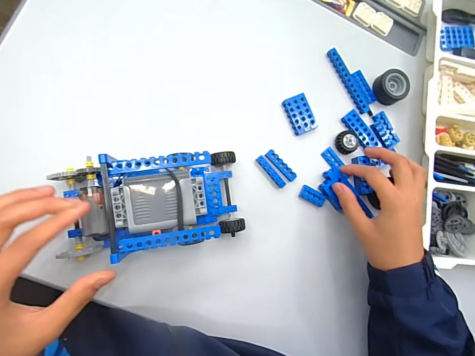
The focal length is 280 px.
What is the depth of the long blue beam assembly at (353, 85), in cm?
38.0
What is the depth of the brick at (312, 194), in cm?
35.7
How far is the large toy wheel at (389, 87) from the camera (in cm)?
37.9
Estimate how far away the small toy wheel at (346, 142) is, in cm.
36.7
